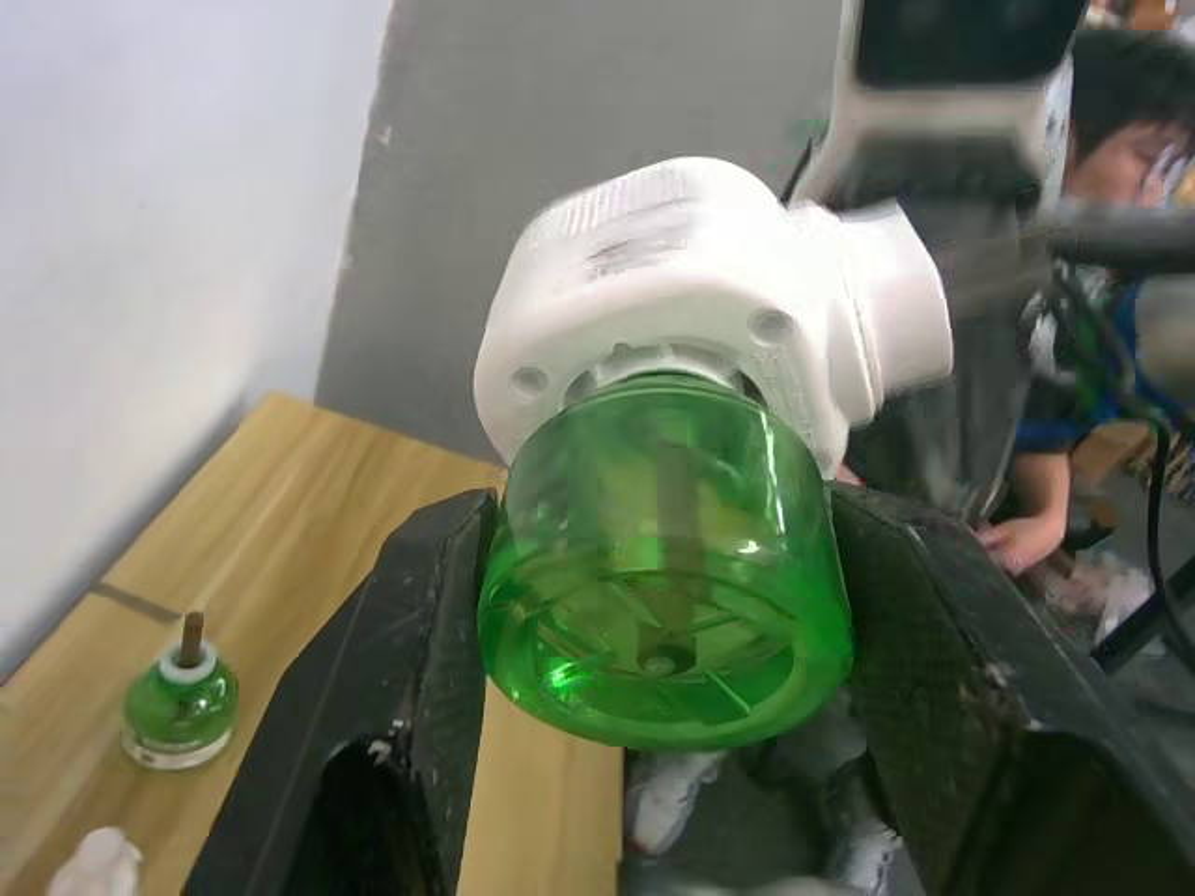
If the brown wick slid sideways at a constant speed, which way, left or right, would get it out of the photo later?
right

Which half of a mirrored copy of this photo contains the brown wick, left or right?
right

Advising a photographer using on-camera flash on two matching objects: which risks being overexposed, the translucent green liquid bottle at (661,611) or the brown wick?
the translucent green liquid bottle

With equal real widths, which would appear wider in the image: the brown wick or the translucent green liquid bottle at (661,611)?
the translucent green liquid bottle

